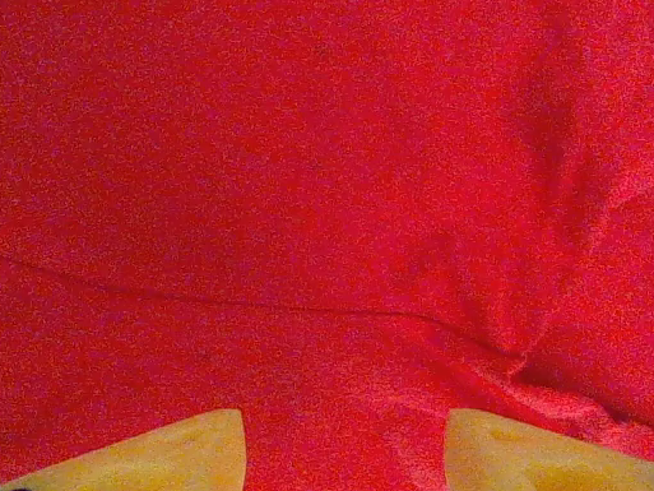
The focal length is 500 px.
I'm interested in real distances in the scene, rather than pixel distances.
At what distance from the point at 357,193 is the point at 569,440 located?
0.07m

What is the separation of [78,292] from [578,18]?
0.466 ft

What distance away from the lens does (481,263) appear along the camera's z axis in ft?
0.47

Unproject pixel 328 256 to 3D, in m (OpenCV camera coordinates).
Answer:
(0.000, 0.003, 0.131)

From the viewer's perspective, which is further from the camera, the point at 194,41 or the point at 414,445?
the point at 414,445

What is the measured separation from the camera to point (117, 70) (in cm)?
10.5

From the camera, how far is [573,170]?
0.14m

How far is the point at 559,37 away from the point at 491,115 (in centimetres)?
2.6

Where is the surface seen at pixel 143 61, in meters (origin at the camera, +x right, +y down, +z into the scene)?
(-0.038, -0.038, 0.105)

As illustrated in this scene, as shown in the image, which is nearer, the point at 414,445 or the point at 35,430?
the point at 35,430

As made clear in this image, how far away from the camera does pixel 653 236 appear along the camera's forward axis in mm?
154

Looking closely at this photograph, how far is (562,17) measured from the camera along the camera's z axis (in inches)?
4.92

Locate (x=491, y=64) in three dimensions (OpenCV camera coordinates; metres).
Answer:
(0.041, -0.046, 0.125)

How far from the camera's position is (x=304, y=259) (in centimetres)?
12.9

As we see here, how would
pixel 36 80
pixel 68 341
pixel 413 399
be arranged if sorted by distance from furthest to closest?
pixel 413 399, pixel 68 341, pixel 36 80

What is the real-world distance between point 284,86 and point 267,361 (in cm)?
7.1

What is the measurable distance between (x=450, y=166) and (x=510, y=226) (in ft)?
0.09

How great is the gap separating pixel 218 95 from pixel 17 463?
10.9 cm

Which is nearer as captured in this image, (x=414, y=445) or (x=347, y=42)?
(x=347, y=42)

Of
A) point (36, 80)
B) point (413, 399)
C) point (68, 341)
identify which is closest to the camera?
point (36, 80)

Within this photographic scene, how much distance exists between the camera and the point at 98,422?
0.435ft

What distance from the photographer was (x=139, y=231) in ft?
0.38

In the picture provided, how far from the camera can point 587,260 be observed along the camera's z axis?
15.1cm
